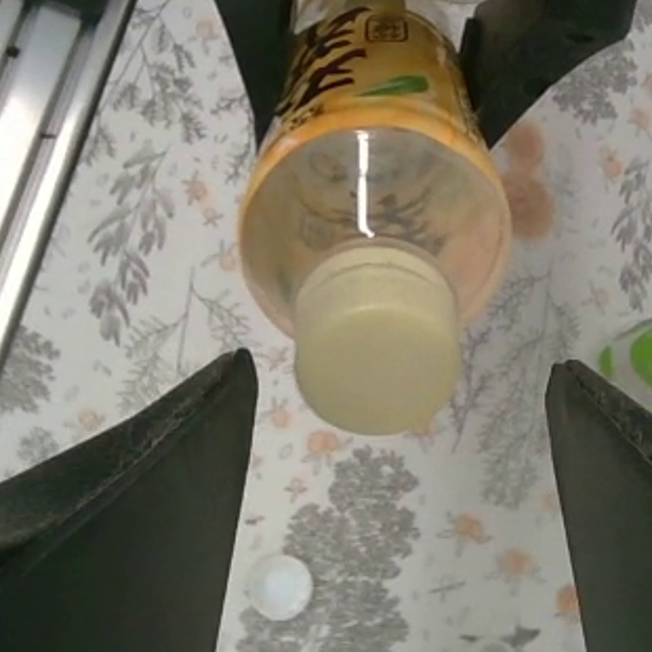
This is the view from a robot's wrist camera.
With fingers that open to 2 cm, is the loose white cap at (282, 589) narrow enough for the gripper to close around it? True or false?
false
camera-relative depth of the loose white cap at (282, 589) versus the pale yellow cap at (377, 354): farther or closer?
farther
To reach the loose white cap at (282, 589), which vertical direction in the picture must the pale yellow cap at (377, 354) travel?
down
